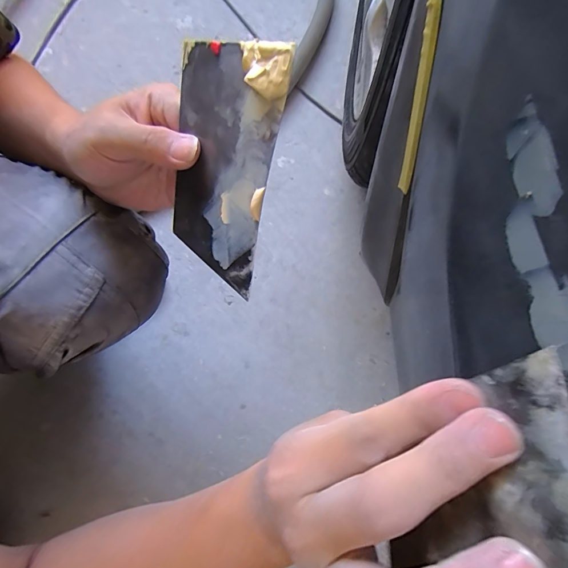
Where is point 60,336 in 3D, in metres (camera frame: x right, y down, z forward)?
(-0.149, 0.035, 0.235)

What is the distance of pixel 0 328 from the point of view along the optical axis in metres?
0.231

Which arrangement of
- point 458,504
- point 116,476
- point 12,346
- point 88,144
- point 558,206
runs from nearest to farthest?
point 558,206, point 458,504, point 88,144, point 12,346, point 116,476

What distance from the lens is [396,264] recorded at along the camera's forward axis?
0.301 meters

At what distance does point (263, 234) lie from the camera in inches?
25.08

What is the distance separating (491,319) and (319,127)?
63.3cm

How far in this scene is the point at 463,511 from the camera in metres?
0.125

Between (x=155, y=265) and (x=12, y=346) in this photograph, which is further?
(x=155, y=265)

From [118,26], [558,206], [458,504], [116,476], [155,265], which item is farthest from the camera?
[118,26]

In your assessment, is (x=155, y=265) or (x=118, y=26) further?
(x=118, y=26)

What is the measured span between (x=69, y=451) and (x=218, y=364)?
0.275 meters

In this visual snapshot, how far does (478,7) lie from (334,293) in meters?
0.504

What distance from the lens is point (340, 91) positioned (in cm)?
69.7

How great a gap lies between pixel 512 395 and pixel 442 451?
0.098 ft

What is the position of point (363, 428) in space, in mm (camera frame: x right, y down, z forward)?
(32, 58, 142)

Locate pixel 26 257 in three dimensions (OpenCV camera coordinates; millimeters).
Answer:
(-161, -17, 221)

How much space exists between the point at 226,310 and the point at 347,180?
0.331 metres

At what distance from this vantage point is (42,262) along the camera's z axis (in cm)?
22.2

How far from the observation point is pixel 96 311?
0.239 m

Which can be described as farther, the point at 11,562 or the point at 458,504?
the point at 11,562

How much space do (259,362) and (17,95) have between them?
456mm

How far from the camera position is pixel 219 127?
193 mm

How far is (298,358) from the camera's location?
0.594 m
